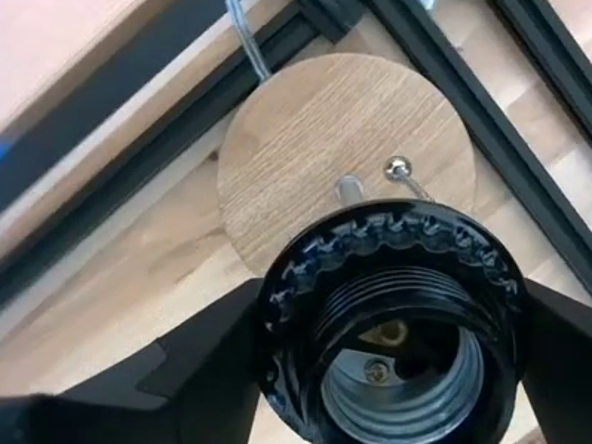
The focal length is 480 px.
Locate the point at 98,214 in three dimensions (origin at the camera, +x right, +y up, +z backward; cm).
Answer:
(-11.8, 0.5, -31.2)

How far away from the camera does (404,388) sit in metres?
0.099

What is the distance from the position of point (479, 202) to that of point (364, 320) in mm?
234

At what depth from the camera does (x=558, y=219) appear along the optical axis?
0.277m

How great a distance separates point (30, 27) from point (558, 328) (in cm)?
32.3

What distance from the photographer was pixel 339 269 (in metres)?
0.093

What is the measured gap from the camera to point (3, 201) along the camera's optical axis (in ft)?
1.071

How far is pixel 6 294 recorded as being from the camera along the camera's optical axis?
12.91 inches

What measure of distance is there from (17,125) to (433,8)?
0.852 feet

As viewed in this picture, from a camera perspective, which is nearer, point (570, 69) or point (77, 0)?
point (570, 69)

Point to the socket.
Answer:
[392, 324]

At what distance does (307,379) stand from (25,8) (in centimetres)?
30.0

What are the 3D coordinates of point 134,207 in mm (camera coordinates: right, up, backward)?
(-99, 9, -316)

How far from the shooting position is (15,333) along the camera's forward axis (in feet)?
1.109

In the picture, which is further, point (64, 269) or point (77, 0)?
point (64, 269)

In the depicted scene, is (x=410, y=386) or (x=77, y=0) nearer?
(x=410, y=386)

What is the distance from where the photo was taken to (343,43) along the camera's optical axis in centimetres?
28.2

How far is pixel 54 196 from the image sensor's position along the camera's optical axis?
12.28 inches
